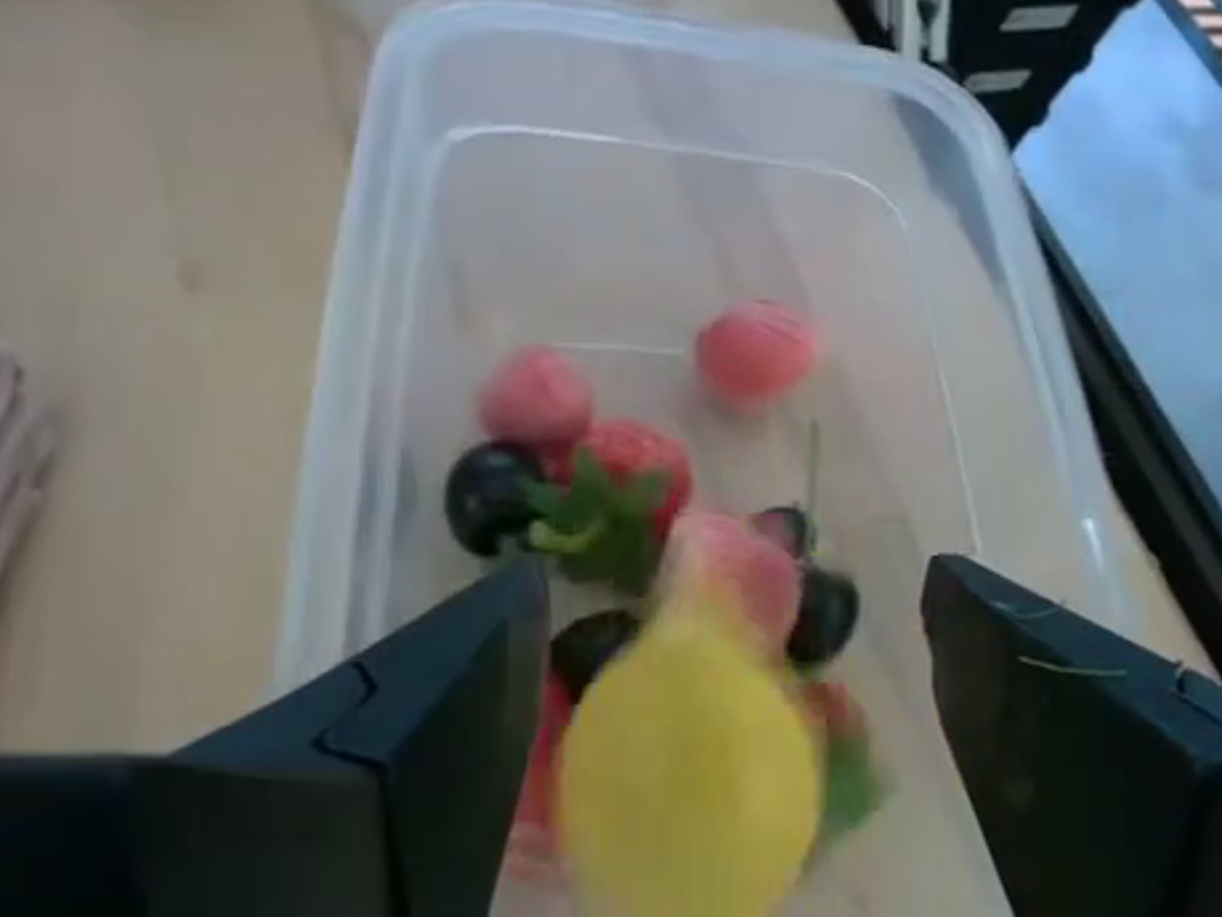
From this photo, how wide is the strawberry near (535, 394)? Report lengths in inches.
0.9 in or so.
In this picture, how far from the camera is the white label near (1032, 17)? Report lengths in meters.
0.463 m, roughly.
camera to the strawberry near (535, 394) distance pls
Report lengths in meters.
Roughly 0.196 m.
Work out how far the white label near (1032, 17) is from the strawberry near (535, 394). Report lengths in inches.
That's roughly 16.4 in.
